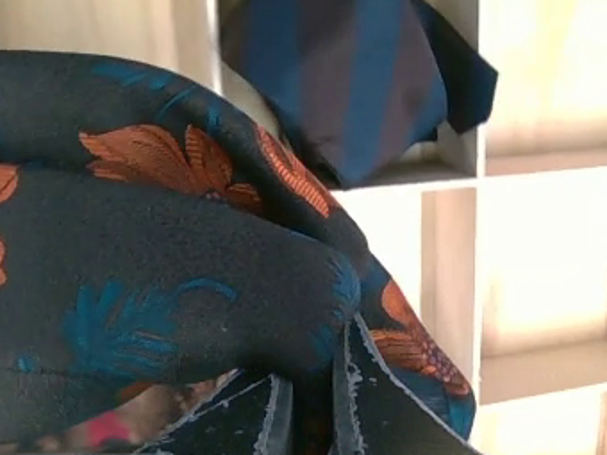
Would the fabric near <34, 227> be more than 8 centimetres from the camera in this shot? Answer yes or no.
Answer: yes
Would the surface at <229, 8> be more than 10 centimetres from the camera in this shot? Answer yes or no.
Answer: yes
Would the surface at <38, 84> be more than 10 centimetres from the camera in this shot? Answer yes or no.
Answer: yes
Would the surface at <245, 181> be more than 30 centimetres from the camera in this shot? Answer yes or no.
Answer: no
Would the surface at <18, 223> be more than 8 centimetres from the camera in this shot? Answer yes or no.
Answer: yes
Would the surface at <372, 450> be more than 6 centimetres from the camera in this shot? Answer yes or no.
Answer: yes
